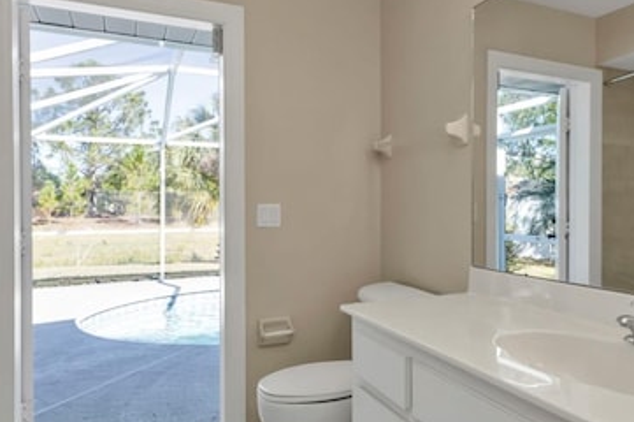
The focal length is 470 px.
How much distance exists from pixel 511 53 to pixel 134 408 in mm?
2821

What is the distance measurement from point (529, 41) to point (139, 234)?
4.96 metres

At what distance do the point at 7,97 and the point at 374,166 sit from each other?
1660 mm

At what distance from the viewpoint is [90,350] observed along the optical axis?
4108 millimetres

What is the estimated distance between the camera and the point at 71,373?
355 cm

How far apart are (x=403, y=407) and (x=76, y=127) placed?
14.6ft

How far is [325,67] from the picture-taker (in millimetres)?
2483

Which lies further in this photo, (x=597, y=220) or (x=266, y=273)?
(x=266, y=273)

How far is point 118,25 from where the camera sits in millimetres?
2647

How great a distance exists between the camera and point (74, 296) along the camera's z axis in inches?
231

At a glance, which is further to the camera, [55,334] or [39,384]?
[55,334]

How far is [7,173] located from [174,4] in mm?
1004

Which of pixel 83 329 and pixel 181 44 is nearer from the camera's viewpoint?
pixel 181 44

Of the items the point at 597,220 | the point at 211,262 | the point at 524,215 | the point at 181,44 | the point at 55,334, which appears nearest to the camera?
the point at 597,220

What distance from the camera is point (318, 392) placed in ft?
5.97

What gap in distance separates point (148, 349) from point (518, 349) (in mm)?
3686

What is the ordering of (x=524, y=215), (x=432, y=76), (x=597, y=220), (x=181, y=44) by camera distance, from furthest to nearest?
(x=181, y=44), (x=432, y=76), (x=524, y=215), (x=597, y=220)

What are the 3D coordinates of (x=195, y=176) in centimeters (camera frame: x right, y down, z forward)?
(-130, -37, 531)

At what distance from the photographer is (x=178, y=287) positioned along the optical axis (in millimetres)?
6320

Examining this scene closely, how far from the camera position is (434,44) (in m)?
2.11

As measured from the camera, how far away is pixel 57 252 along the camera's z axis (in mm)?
5151

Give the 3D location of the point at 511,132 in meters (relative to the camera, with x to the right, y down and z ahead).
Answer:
(0.74, -0.29, 1.69)

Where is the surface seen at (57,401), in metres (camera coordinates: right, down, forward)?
(-1.59, 1.19, 3.04)
